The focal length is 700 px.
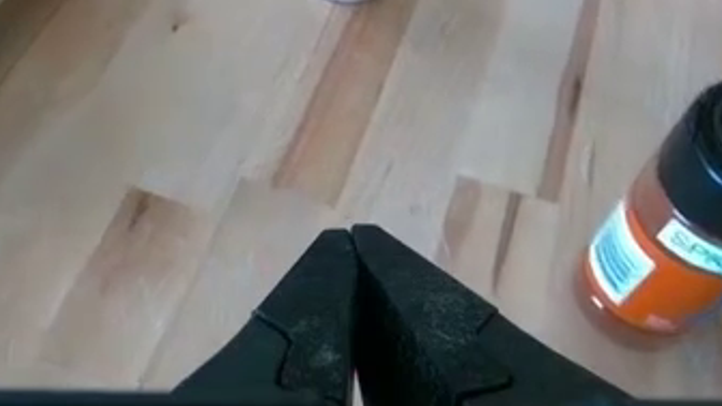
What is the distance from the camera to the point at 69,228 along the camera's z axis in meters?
0.29

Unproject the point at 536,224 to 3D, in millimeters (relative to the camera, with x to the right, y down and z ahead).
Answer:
(71, 8, 302)

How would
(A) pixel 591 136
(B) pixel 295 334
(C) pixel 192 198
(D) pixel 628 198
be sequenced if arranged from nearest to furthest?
(B) pixel 295 334, (D) pixel 628 198, (C) pixel 192 198, (A) pixel 591 136

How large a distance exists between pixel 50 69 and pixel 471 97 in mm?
206

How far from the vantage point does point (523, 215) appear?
30.3cm

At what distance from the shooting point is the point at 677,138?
205mm

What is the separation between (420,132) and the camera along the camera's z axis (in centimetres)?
32.1

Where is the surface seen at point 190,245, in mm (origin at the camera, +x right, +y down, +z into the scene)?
(-71, 18, 286)

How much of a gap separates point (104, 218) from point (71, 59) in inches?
3.77

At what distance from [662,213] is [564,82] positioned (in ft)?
0.45

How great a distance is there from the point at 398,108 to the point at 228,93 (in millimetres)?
81

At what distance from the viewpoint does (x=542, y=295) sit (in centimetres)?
28.7

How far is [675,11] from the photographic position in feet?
1.21

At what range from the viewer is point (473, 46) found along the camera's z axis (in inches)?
13.74

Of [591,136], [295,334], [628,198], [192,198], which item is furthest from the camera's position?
[591,136]

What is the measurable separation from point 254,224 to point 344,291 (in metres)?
0.21

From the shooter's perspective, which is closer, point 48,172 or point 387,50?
point 48,172

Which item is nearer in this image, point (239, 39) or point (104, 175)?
point (104, 175)

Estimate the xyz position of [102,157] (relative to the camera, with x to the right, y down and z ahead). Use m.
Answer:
(-0.117, -0.020, 0.304)

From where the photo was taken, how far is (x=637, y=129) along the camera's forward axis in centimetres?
32.9

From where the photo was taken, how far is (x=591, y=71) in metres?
0.34

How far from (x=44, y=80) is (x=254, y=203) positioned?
127mm
